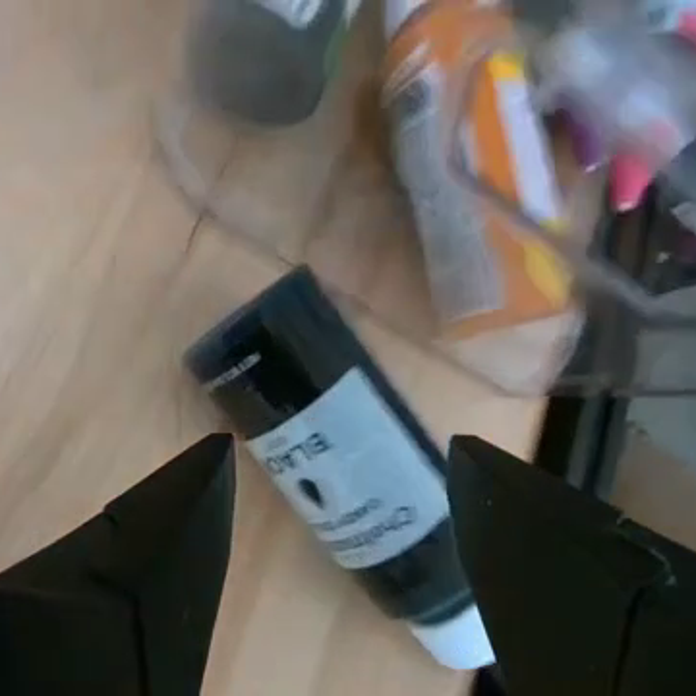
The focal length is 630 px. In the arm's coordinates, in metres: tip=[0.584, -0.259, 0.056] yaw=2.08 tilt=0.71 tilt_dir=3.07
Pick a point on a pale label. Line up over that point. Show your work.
Pale label: pixel (333, 464)
Where the gripper would land: (278, 470)
Gap right in the picture ≈ 0.011 m
Gap up in the picture ≈ 0.002 m
Picture right, in the arm's axes = (cos(yaw), sin(yaw)) = (cos(2.08), sin(2.08)) = (-0.487, 0.873)
Picture up, in the arm's axes = (-sin(yaw), cos(yaw)) = (-0.873, -0.487)
Move = gap right × picture right + gap up × picture up = 0.011 × (-0.487, 0.873) + 0.002 × (-0.873, -0.487) = (-0.007, 0.009) m
New position = tip + move = (0.584, -0.259) + (-0.007, 0.009) = (0.577, -0.250) m
Distance to move = √((-0.007)² + 0.009²) = 0.011 m
Lined up before moving (within 0.02 m)? 0.011 < 0.02, so yes
